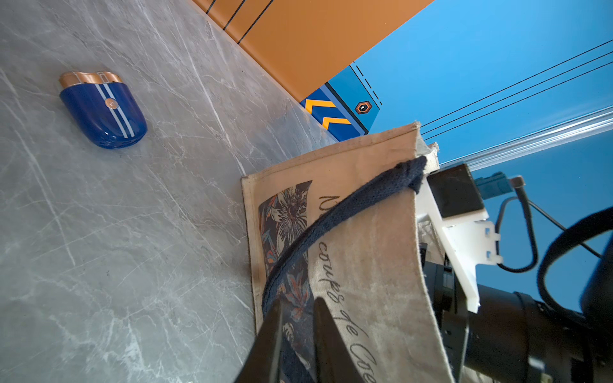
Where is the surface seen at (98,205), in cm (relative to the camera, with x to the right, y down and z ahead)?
(-19.5, 1.5, 20.8)

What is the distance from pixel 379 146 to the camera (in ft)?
0.624

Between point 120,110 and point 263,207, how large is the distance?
0.182 m

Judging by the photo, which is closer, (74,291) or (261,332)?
(261,332)

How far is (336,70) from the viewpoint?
0.522 m

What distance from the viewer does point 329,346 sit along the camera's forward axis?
68 millimetres

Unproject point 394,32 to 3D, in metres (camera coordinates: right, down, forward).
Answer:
(0.196, -0.305, 0.446)

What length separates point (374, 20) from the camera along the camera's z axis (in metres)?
0.429

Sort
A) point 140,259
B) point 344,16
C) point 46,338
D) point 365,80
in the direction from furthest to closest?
point 365,80
point 344,16
point 140,259
point 46,338

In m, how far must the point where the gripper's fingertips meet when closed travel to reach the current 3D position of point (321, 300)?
0.011

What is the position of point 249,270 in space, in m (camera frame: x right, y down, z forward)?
(-0.073, 0.113, 0.312)

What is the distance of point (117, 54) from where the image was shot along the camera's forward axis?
260mm

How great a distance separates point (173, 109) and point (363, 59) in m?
0.422

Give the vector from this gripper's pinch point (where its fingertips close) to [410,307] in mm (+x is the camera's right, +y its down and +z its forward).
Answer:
(77, 28, 56)

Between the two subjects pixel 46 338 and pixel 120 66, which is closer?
pixel 46 338

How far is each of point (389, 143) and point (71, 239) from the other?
0.946 ft

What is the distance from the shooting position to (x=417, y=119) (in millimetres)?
655

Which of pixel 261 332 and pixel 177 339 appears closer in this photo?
pixel 261 332

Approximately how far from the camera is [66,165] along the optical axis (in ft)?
0.653

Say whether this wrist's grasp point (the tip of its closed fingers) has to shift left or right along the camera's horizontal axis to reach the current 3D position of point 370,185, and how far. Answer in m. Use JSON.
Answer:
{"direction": "right", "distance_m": 0.053}

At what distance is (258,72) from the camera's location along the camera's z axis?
465 mm

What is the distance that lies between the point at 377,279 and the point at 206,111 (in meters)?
0.319

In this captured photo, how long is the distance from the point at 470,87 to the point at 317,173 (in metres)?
0.577

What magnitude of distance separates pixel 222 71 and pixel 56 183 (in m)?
0.282

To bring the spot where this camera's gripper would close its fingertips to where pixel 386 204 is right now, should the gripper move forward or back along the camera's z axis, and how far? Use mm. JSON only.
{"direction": "forward", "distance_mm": 66}

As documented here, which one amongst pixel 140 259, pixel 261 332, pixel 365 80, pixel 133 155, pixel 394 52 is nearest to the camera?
pixel 261 332

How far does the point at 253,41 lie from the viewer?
46.9 cm
